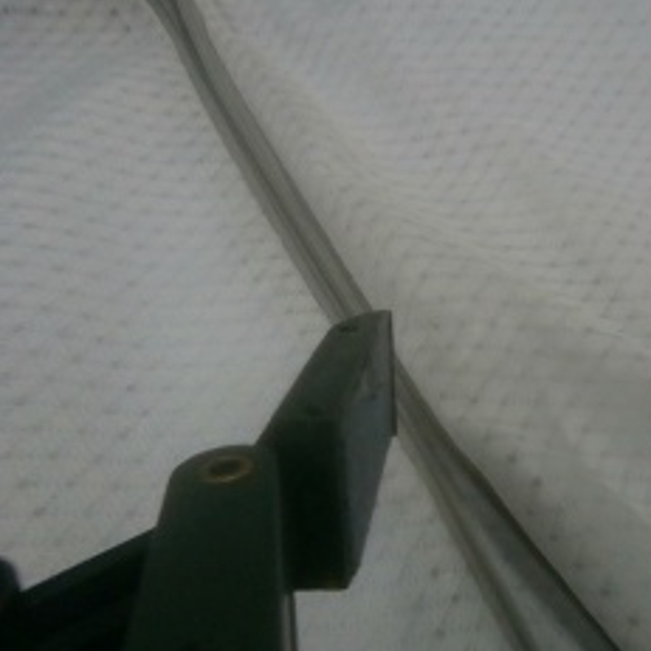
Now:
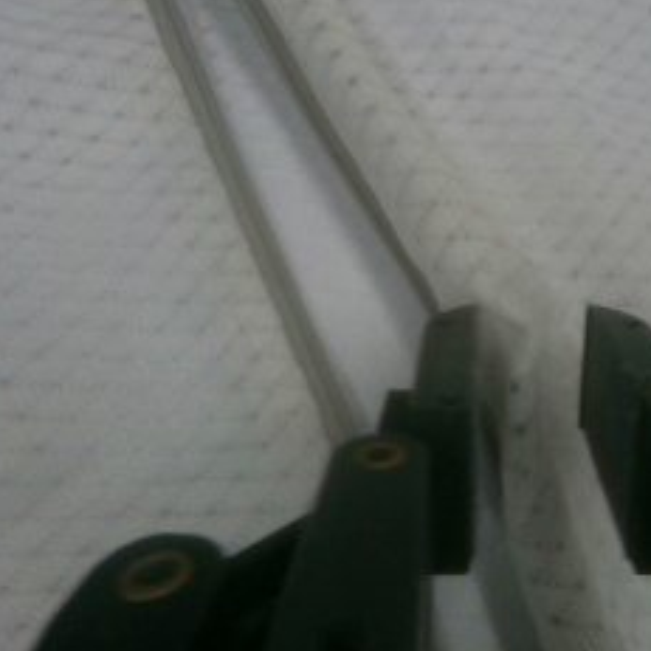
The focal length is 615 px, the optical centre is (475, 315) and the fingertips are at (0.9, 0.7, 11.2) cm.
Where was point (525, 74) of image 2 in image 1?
[495, 131]
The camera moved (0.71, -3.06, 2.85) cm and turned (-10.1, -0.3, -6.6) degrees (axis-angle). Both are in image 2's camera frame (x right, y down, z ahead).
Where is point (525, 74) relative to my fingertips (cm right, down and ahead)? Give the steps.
In image 1: (495, 131)
Lens distortion: small
Without the rotation = (495, 131) rotated by (10.1, 0.3, 6.6) degrees = (529, 9)
Parallax in y = 9 - 74 = -65 px
Pixels from centre = 9 - 315 = -306 px
Depth = (focal length × move down - pixels from centre × move ahead) / parallax = (615 × (-3.06) - (-306) × 2.85) / (-65) = (-1881.9 - (-872.1)) / (-65) = -1009.8 / (-65) = 15.5 cm
Right of the camera = (x - centre x) × depth / focal length = (525 - 475) × 15.5 / 615 = 1.3 cm
Down from the camera = (y - centre y) × depth / focal length = (74 - 315) × 15.5 / 615 = -6.1 cm
Offset = (right, down, depth) - fingertips = (1.3, -6.1, 15.5) - (0.9, 0.7, 11.2) = (0.4, -6.8, 4.3) cm
Would closing now pinch that exact spot? no
